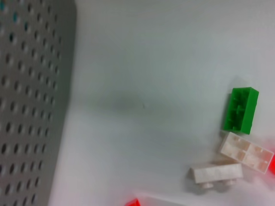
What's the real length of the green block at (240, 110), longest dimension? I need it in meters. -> 0.032
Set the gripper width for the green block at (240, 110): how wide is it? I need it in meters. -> 0.020
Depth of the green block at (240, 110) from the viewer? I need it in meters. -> 0.182
